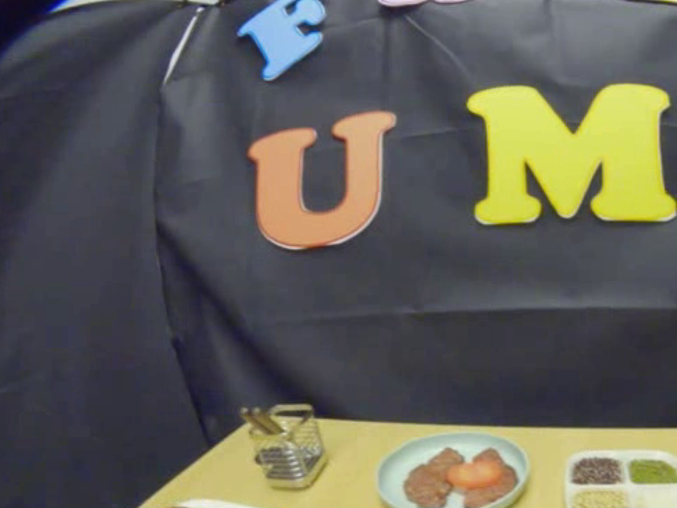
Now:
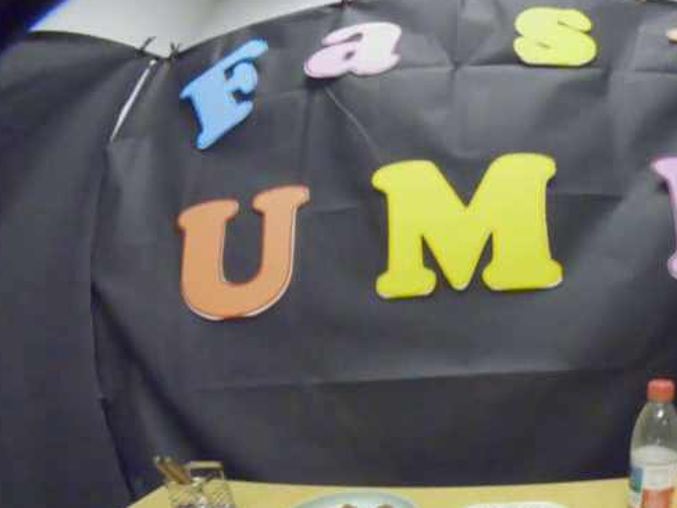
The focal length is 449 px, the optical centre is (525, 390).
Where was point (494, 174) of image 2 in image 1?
[602, 102]
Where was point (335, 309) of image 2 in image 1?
[430, 236]
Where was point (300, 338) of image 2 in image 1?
[391, 267]
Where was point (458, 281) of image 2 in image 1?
[564, 210]
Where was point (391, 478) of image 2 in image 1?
[495, 416]
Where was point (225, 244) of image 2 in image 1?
[304, 172]
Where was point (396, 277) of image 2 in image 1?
[497, 203]
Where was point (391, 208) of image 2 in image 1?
[489, 132]
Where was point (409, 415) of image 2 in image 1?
[511, 350]
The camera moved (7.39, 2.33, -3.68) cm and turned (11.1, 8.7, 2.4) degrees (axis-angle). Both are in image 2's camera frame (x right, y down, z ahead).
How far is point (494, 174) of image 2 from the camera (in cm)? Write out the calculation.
Same point in image 1: (602, 102)
Lens distortion: too large to triangulate
Depth by eye ≈ 78.1 cm
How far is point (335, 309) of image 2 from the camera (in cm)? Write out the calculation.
Same point in image 1: (430, 236)
Lens distortion: too large to triangulate
Depth by eye ≈ 80.2 cm
